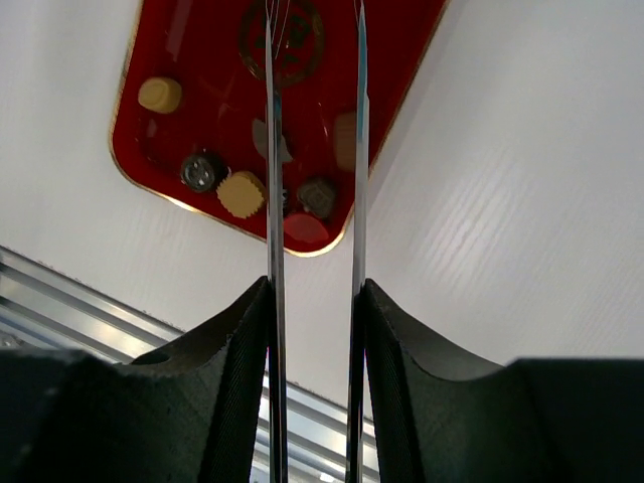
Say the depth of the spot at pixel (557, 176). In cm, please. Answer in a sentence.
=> The spot at pixel (557, 176) is at a depth of 24.5 cm.
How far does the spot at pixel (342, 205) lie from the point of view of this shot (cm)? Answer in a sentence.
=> From the lens, the spot at pixel (342, 205) is about 25.6 cm away.
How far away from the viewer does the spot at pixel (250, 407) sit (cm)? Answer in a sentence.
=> Seen from the camera, the spot at pixel (250, 407) lies at a depth of 9.7 cm.
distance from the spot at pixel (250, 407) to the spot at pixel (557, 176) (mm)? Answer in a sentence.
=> In the real scene, the spot at pixel (250, 407) and the spot at pixel (557, 176) are separated by 236 mm, point to point.
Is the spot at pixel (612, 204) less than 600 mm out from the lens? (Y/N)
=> Y.
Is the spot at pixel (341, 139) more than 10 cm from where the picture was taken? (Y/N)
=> Y.
